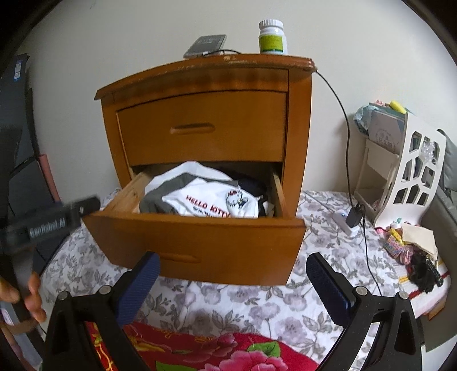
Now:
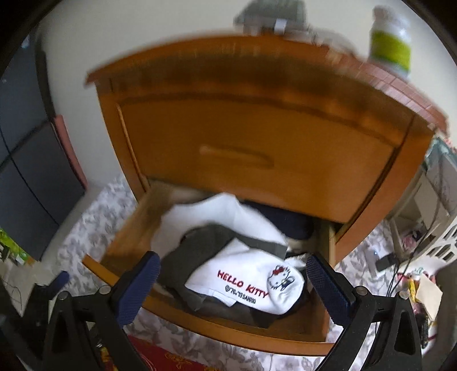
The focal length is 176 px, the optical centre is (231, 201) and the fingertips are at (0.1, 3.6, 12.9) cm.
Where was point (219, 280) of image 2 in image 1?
[188, 203]
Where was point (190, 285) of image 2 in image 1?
[166, 202]
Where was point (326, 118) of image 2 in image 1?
[237, 90]
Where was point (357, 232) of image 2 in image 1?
[293, 167]
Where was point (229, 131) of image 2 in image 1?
[186, 114]
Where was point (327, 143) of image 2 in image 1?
[241, 105]
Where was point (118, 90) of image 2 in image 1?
[117, 101]
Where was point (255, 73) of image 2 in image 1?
[195, 78]
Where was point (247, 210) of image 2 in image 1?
[205, 165]
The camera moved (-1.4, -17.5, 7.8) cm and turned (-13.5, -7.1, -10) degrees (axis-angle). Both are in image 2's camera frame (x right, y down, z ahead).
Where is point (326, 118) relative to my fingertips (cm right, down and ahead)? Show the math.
In image 1: (237, 90)
Lens distortion: too large to triangulate
Depth by eye: about 14.4 cm
Right of the camera: about 9.7 cm
Down from the camera: about -8.4 cm
Offset = (right, down, depth) - fingertips = (9.7, -8.4, 14.4) - (0.1, 3.6, 12.9) = (9.6, -12.0, 1.5) cm
Is that point where the fingertips would close? no
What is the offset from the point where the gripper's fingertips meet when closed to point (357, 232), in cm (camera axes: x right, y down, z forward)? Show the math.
In image 1: (293, 167)
Lens distortion: too large to triangulate
Depth by eye: about 22.9 cm
Right of the camera: about 20.6 cm
Down from the camera: about 5.1 cm
Offset = (right, down, depth) - fingertips = (20.6, 5.1, 22.9) - (0.1, 3.6, 12.9) = (20.5, 1.5, 10.0) cm
Is that point where the fingertips would close? no
